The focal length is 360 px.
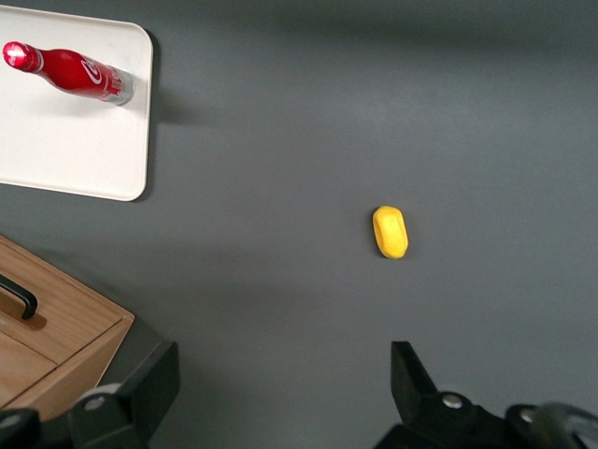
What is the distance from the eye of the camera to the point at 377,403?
63.3cm

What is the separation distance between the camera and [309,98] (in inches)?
21.34

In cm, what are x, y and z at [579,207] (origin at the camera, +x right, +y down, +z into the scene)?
(42.9, -2.7, 55.3)

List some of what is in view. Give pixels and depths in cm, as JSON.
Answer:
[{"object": "cream tray", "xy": [64, 151], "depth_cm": 57.4}, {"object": "wooden two-drawer cabinet", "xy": [57, 327], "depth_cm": 50.6}, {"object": "coke bottle", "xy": [75, 72], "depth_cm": 43.3}]

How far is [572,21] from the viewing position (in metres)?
0.51

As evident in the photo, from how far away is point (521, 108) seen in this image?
53.1 centimetres

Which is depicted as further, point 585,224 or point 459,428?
point 585,224

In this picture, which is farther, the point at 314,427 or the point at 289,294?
the point at 314,427

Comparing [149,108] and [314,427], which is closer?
[149,108]

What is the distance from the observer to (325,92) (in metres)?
0.54

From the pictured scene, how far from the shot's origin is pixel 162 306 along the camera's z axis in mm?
617

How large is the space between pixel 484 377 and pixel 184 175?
607mm

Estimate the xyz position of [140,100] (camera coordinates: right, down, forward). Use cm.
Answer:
(-25.2, -19.2, 55.3)

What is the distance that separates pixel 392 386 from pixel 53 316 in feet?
1.83

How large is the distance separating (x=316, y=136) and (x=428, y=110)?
0.564ft

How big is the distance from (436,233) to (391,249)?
0.09 m

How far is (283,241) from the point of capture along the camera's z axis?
585 mm

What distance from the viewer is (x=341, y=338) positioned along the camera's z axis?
2.008ft
